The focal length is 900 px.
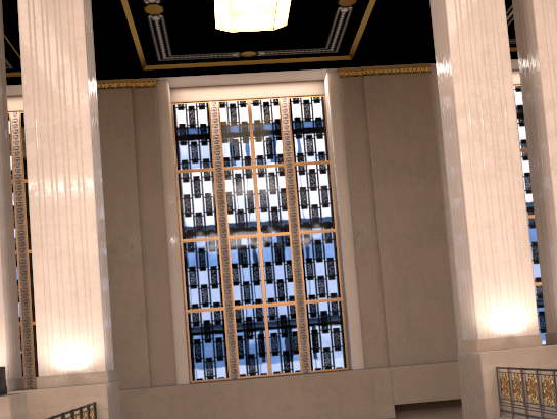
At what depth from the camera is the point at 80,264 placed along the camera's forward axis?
9707mm

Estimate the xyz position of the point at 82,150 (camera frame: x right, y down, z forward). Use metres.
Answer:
(-2.12, -0.63, 9.91)

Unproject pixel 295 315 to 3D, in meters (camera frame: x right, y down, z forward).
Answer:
(0.32, 2.02, 17.07)

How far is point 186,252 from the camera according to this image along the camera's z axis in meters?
17.2

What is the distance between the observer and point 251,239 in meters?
17.3

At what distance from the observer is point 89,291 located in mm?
9666

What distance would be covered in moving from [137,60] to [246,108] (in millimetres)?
2526

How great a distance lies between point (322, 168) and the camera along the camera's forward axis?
1755 cm

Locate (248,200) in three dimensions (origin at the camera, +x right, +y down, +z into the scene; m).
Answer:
(-0.57, -0.16, 17.38)

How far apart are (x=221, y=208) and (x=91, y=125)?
24.3 ft

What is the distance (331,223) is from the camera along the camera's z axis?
685 inches

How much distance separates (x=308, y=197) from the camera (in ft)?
57.2

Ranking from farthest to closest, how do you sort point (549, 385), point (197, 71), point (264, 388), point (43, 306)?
point (197, 71), point (264, 388), point (43, 306), point (549, 385)

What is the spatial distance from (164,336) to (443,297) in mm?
5188

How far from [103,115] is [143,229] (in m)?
2.21

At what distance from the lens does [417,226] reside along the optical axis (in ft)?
55.1

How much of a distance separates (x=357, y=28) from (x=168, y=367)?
6.83 meters

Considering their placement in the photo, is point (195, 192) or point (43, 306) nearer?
point (43, 306)

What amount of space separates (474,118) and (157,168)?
26.0 feet

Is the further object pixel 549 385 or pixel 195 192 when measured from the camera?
pixel 195 192

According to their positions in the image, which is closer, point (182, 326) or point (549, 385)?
point (549, 385)

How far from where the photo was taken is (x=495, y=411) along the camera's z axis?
939cm

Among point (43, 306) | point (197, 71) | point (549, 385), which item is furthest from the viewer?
point (197, 71)
